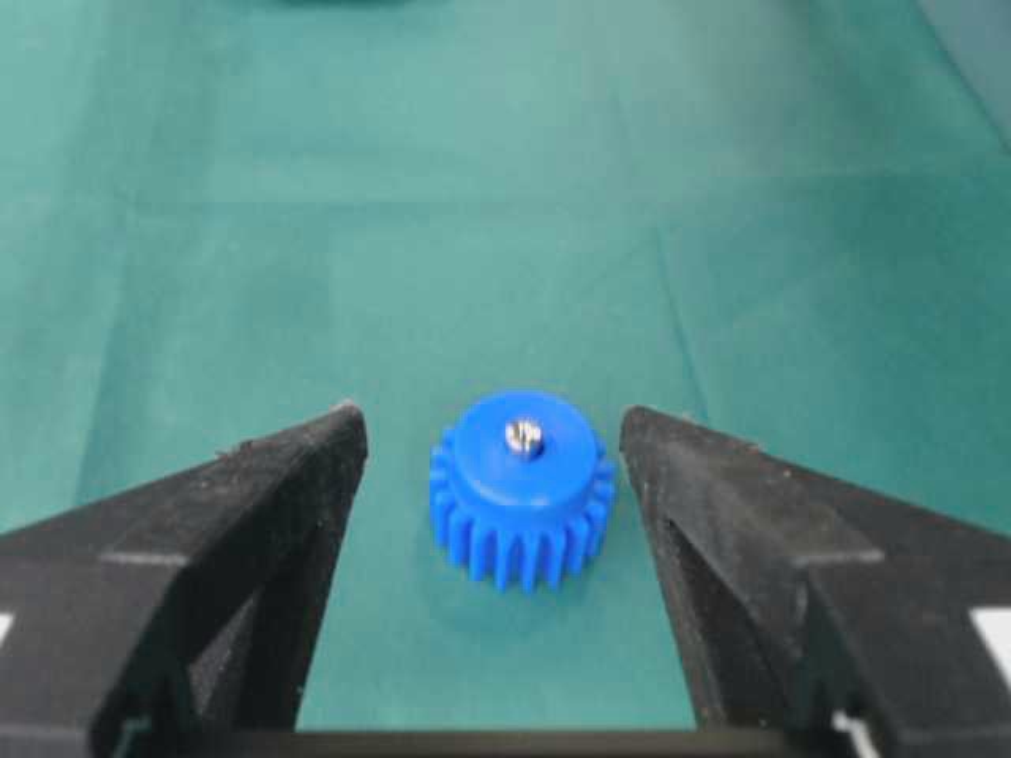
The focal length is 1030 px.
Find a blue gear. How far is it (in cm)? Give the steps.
Position in the image: (514, 517)
Opposite edges: (522, 392), (522, 585)
Span in pixels = 585 - 392 = 193 px
Physical span: about 6.7 cm
Distance = focal length * physical span / span in pixels = 1030 * 6.7 / 193 = 35.8 cm
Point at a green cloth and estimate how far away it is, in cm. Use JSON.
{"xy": [729, 213], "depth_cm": 49.0}
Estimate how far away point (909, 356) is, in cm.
43.9
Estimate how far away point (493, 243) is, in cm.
46.9
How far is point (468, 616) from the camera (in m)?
0.35
